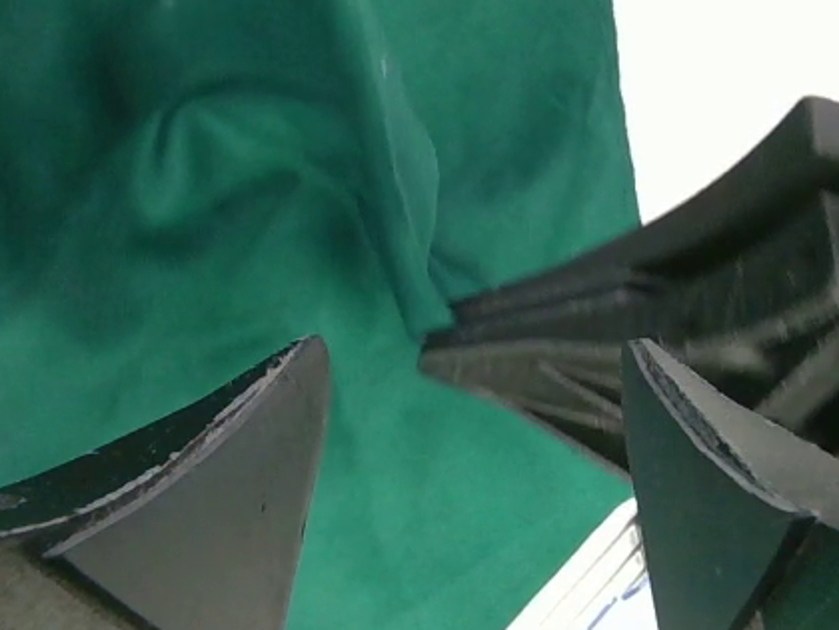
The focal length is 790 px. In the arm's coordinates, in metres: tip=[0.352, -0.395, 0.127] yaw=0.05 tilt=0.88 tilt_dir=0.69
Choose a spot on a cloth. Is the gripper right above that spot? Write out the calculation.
Cloth: at (242, 71)
Where the gripper would land: (233, 216)
Gap right in the image ≈ 0.007 m
Gap up in the image ≈ 0.039 m
Image right, in the arm's axes = (cos(yaw), sin(yaw)) = (cos(0.05), sin(0.05)) = (0.999, 0.050)
Image up, in the arm's axes = (-sin(yaw), cos(yaw)) = (-0.050, 0.999)
Move = gap right * image right + gap up * image up = 0.007 * (0.999, 0.050) + 0.039 * (-0.050, 0.999) = (0.005, 0.039) m
New position = tip + move = (0.352, -0.395) + (0.005, 0.039) = (0.357, -0.356) m
Length of the move = sqrt(0.005^2 + 0.039^2) = 0.039 m
Lined up (within 0.02 m)? 0.039 >= 0.02, so no
